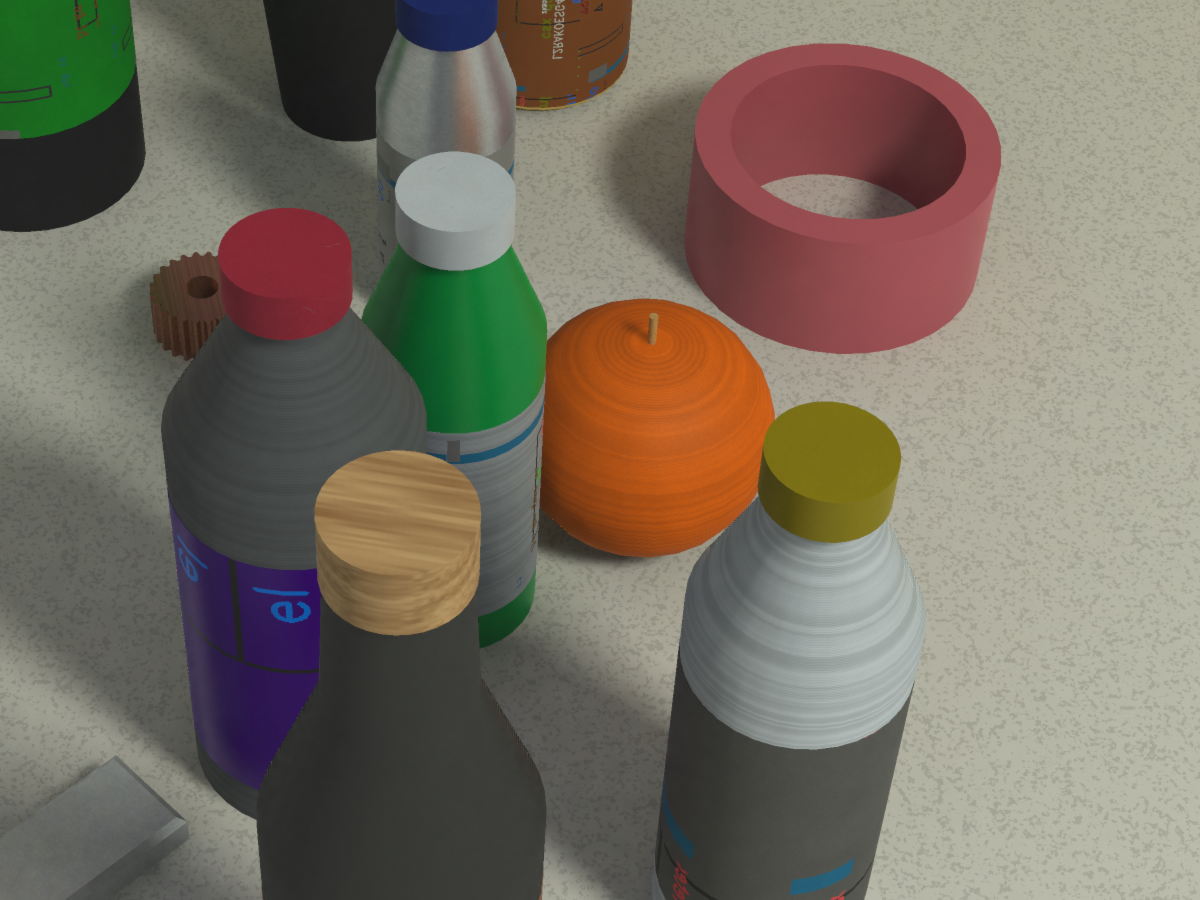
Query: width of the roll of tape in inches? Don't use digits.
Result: Four inches
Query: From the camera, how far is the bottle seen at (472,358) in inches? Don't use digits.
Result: Twenty-six inches
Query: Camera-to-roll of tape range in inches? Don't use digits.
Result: Thirty-four inches
